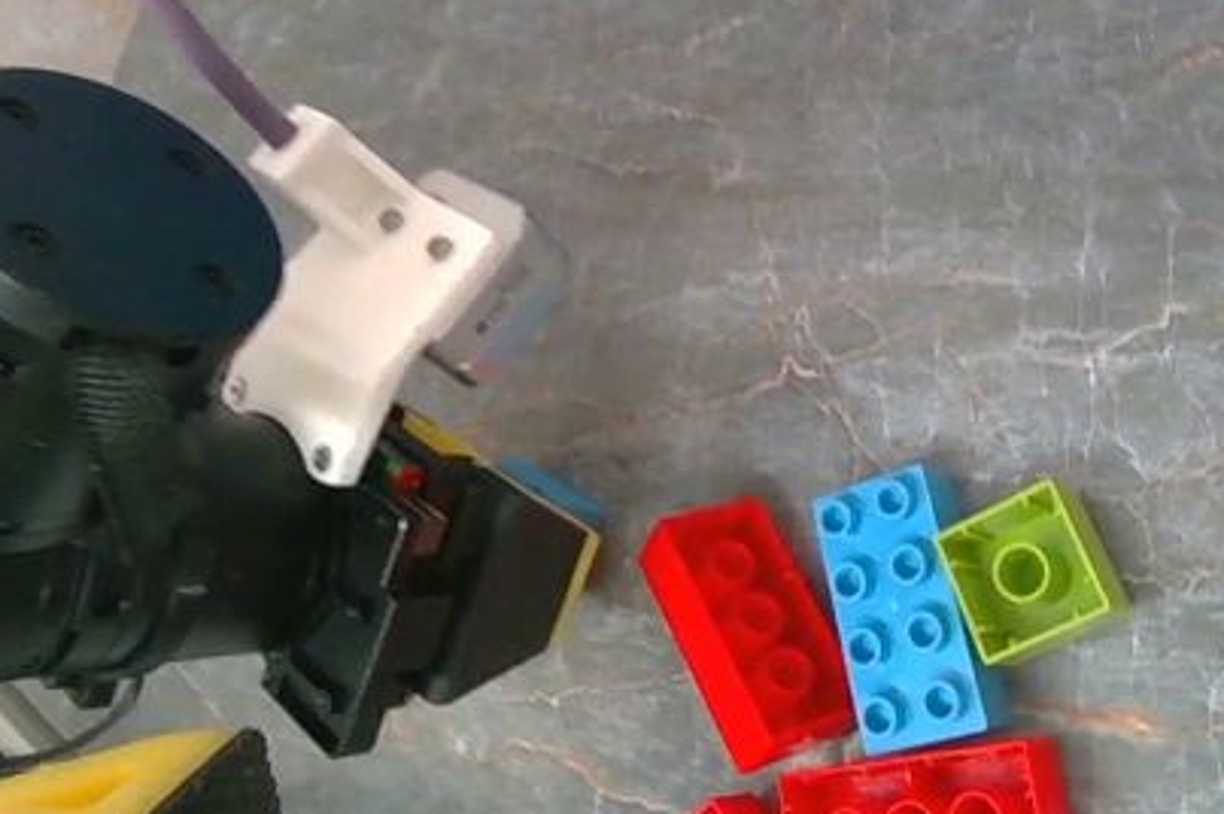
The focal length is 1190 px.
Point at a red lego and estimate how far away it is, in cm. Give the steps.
Position in the image: (739, 608)
Endpoints: (696, 512), (804, 743)
Span in the image = √((804 - 696)² + (743 - 512)²) = 255 px
Physical span ≈ 6.5 cm
Distance = focal length · physical span / span in the image = 1190 · 6.5 / 255 = 30.3 cm
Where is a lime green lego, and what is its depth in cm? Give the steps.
Position in the image: (1031, 569)
Endpoints: (963, 606), (1097, 540)
Span in the image = √((1097 - 963)² + (606 - 540)²) = 149 px
Physical span ≈ 3.4 cm
Distance = focal length · physical span / span in the image = 1190 · 3.4 / 149 = 27.2 cm
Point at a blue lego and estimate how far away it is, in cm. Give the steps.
Position in the image: (921, 684)
Endpoints: (877, 482), (941, 741)
Span in the image = √((941 - 877)² + (741 - 482)²) = 267 px
Physical span ≈ 6.1 cm
Distance = focal length · physical span / span in the image = 1190 · 6.1 / 267 = 27.2 cm
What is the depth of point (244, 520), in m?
0.254
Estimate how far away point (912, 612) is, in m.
0.281
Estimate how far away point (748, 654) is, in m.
0.290
